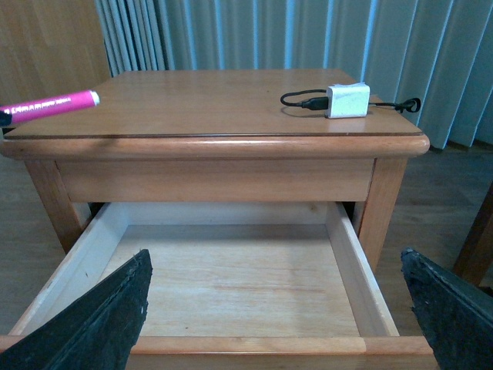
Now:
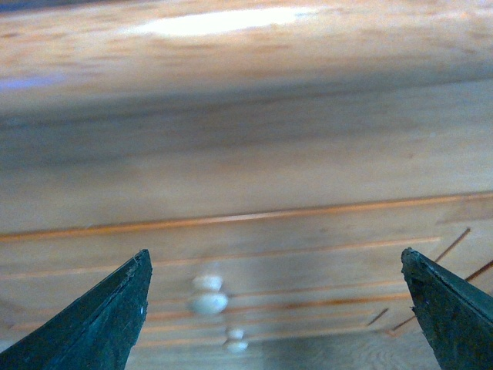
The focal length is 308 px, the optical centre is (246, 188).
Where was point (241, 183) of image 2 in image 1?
[238, 185]
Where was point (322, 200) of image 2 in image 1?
[263, 197]
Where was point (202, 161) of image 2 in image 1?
[228, 175]
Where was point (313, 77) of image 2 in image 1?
[255, 153]
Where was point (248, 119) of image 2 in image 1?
[242, 163]
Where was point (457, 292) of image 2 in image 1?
on the gripper
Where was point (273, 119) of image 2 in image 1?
[247, 164]
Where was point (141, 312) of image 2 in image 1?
on the gripper
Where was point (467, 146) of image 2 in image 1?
[302, 179]
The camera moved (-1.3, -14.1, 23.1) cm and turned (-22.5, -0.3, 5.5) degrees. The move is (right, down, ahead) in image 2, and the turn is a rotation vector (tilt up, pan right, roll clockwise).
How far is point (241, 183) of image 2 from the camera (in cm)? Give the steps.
In image 1: (238, 185)
Lens distortion: small
Without the rotation = (238, 185) rotated by (22.5, 0.3, -5.5) degrees = (233, 58)
Shift in y = 58 - 183 = -125 px
Pixels from centre = 58 - 188 = -130 px
Depth = (focal length × move down - pixels from centre × move ahead) / shift = (308 × (-14.1) - (-130) × 23.1) / (-125) = (-4342.8 - (-3003)) / (-125) = -1339.8 / (-125) = 10.7 cm
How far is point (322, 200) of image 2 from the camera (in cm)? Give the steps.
In image 1: (263, 197)
Lens distortion: small
Without the rotation = (263, 197) rotated by (22.5, 0.3, -5.5) degrees = (261, 69)
Shift in y = 69 - 200 = -131 px
Pixels from centre = 69 - 188 = -119 px
Depth = (focal length × move down - pixels from centre × move ahead) / shift = (308 × (-14.1) - (-119) × 23.1) / (-131) = (-4342.8 - (-2748.9)) / (-131) = -1593.9 / (-131) = 12.2 cm
